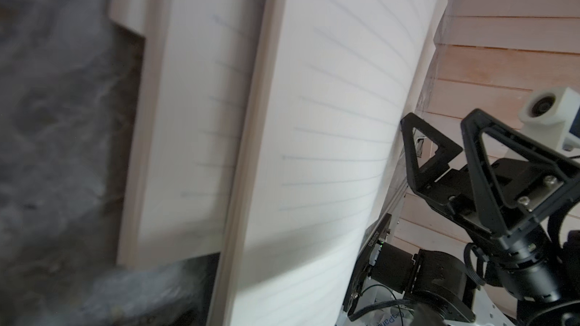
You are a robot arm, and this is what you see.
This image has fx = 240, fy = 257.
wrist-cam TCP alignment to the notebook at (331, 80): Right 0.008 meters, up 0.078 meters.
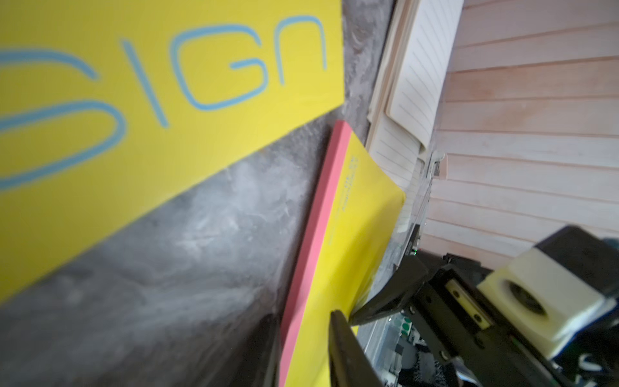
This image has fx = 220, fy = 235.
wrist-cam TCP alignment to the yellow cover at (145, 92): Left 0.027 meters, up 0.086 meters.
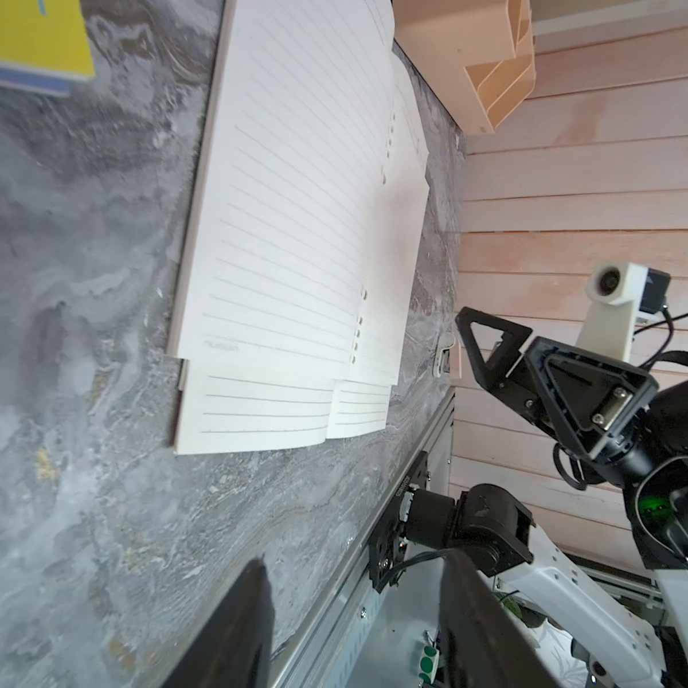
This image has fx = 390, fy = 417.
wrist-cam TCP alignment to the notebook at (311, 187): Left 0.027 meters, up 0.066 meters.
